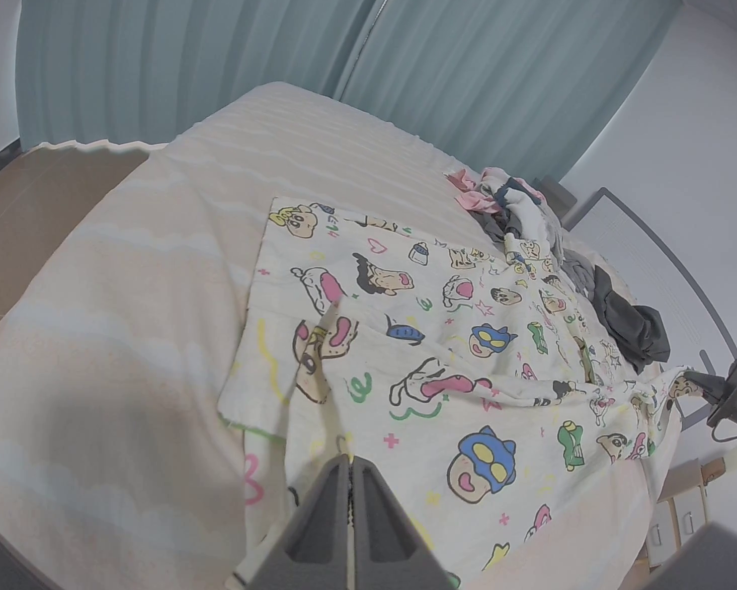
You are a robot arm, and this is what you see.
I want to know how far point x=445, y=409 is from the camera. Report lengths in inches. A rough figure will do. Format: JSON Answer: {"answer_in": 5}
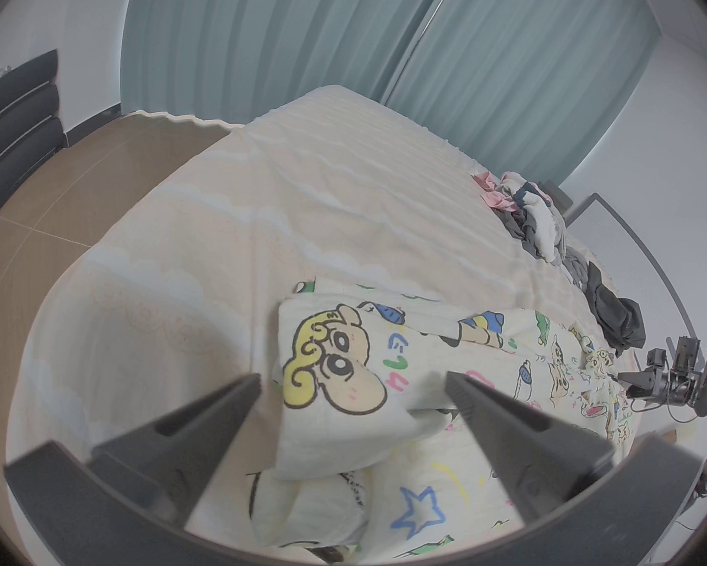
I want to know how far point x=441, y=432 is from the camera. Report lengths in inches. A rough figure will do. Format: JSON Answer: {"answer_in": 3}
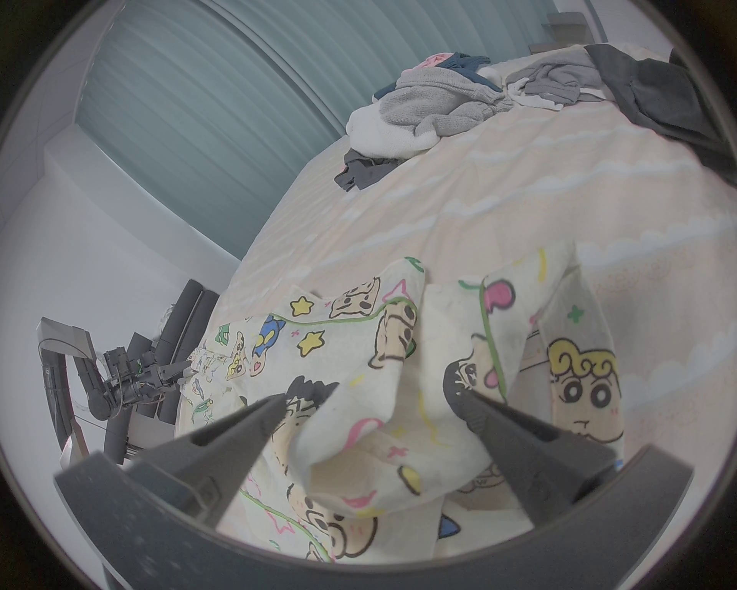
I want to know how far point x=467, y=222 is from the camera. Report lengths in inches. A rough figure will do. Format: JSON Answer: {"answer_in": 5}
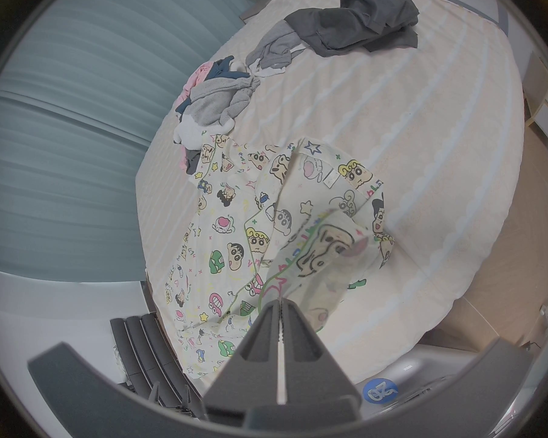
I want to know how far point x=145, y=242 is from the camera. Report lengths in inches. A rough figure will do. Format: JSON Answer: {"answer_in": 24}
